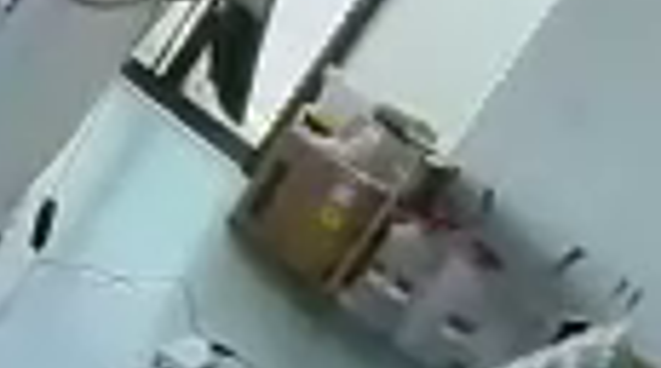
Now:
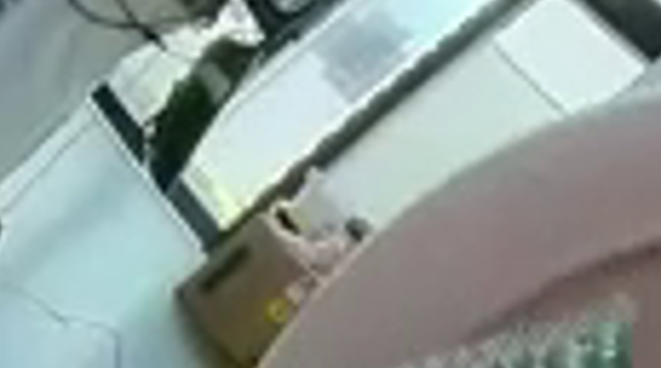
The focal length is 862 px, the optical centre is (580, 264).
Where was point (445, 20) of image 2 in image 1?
out of view
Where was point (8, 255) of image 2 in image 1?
[66, 231]
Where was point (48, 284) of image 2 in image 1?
[108, 250]
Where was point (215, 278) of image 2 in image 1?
[262, 199]
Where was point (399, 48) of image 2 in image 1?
out of view
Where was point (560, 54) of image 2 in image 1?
out of view
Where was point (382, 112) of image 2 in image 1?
out of view
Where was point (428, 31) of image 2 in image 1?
out of view
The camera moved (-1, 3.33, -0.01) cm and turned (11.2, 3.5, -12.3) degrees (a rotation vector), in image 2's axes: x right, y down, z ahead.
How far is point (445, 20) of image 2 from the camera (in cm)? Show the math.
Match in image 1: out of view, so can't triangulate
Depth by eye ≈ 455.5 cm
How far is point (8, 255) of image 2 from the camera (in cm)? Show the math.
Match in image 1: (66, 231)
Lens distortion: too large to triangulate
Depth by eye ≈ 198.7 cm
